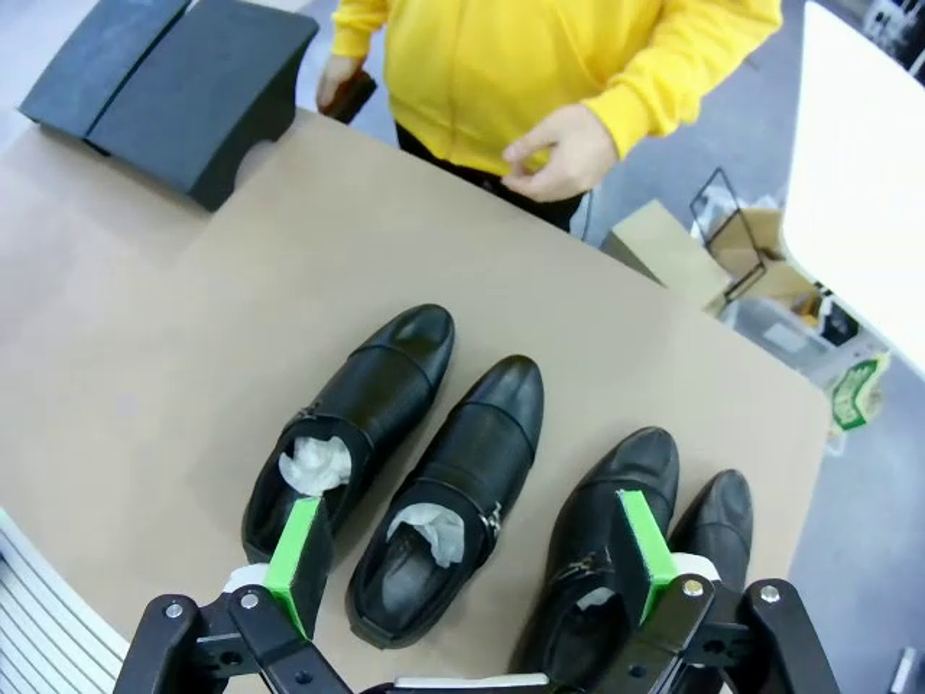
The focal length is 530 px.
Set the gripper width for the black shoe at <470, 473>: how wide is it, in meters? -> 0.076 m
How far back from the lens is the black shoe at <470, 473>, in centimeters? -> 38.1 cm
